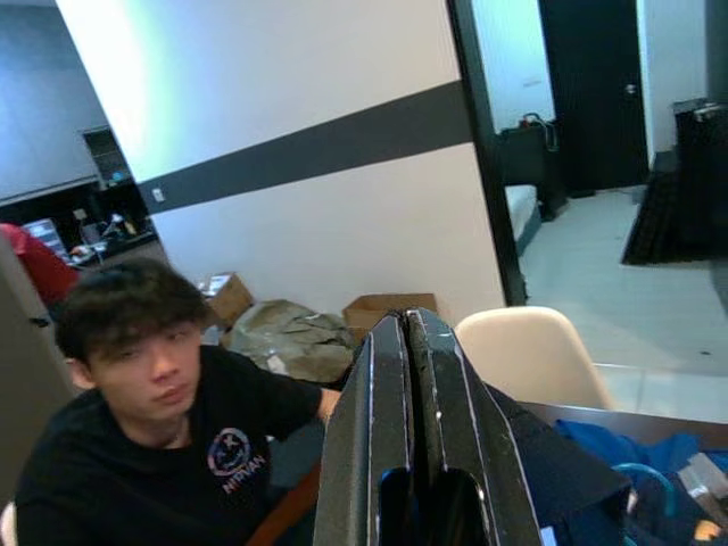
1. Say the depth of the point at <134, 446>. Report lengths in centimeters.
64.5 centimeters
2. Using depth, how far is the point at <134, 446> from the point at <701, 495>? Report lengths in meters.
0.663 meters
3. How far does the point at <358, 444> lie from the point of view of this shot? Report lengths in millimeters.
70 millimeters
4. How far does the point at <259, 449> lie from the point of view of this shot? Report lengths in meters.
0.837 meters
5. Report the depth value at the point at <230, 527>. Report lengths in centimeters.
74.3 centimeters
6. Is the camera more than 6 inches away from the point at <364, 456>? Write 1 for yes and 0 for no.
0
